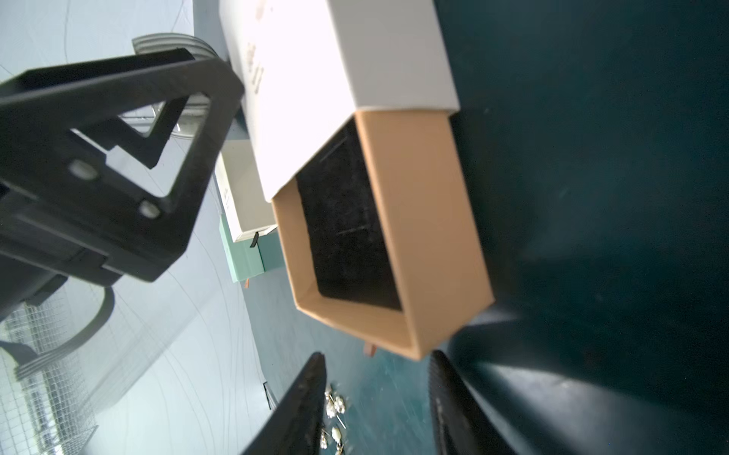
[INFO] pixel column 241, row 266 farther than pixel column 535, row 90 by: 30 cm
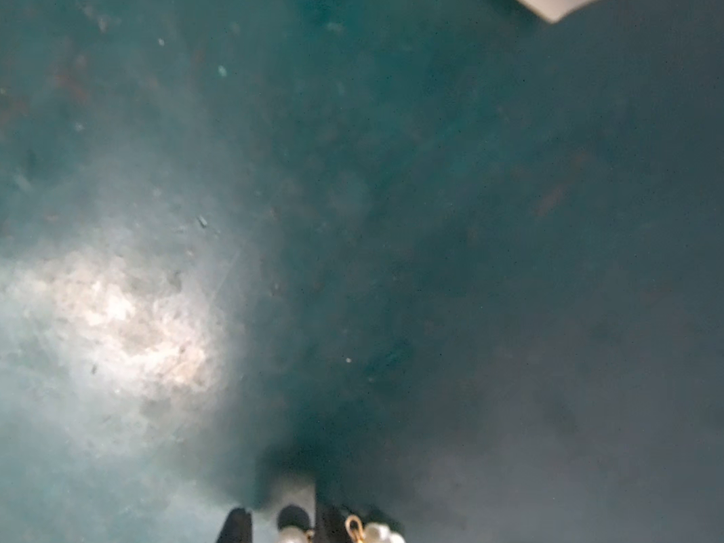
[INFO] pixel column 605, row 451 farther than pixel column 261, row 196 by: 2 cm
